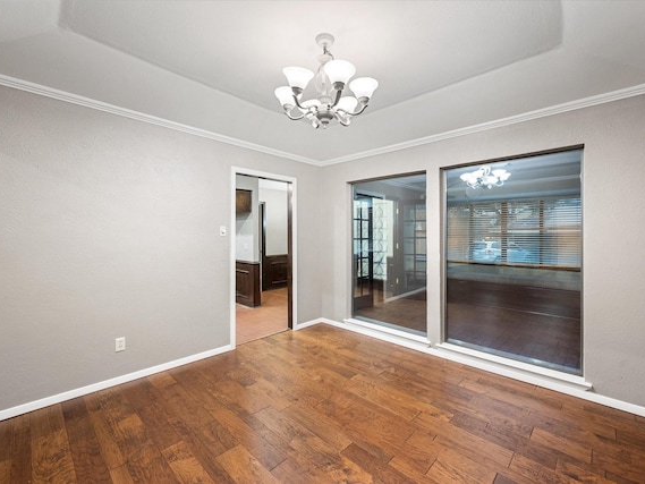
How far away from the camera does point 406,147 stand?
11.9 ft

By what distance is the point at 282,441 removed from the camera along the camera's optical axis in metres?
2.01

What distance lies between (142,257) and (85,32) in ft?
5.88

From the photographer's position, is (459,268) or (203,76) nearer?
(203,76)

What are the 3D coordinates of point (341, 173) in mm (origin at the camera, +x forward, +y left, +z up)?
(4360, -294, 994)

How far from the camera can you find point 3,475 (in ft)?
5.80

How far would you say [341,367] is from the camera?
10.1ft

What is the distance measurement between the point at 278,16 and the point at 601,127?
2.65 meters

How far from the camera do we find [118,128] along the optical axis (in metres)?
2.76

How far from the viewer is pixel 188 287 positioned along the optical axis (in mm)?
3247

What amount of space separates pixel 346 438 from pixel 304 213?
9.72ft

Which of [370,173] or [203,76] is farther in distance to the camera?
[370,173]

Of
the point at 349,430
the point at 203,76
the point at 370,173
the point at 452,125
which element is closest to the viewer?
the point at 349,430

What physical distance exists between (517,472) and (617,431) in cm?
99

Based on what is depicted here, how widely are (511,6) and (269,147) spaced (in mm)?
2783

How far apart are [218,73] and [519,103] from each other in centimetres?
258

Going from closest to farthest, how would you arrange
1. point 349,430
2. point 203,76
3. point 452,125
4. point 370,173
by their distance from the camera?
point 349,430
point 203,76
point 452,125
point 370,173

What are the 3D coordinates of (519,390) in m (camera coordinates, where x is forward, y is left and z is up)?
(2.59, -1.75, -1.31)

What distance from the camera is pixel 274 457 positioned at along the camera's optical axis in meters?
1.87

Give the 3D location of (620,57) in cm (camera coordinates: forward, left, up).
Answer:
(193, -200, 123)

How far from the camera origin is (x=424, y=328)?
3764 millimetres

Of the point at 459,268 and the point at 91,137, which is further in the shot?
the point at 459,268

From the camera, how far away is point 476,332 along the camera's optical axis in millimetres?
3606
